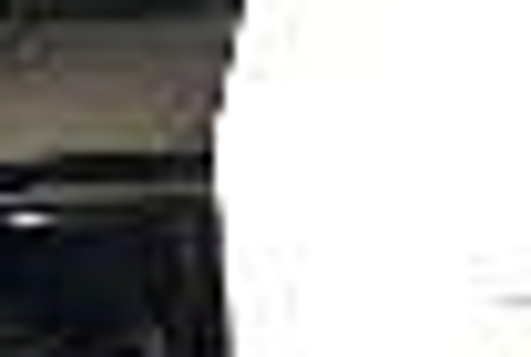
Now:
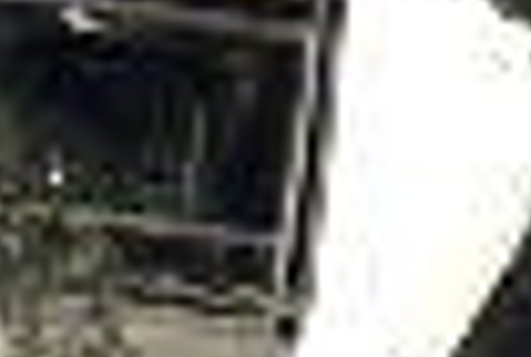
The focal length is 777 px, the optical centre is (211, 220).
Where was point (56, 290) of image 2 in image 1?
out of view
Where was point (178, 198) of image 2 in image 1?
out of view
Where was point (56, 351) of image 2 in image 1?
out of view
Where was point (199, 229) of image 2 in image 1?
out of view
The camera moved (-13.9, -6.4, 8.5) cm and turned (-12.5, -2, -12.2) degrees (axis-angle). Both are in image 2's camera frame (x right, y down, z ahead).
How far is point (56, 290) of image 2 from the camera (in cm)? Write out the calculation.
Same point in image 1: out of view, so can't triangulate
Estimated depth ≈ 246.0 cm
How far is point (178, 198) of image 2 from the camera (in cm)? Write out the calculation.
Same point in image 1: out of view, so can't triangulate
Estimated depth ≈ 358.1 cm
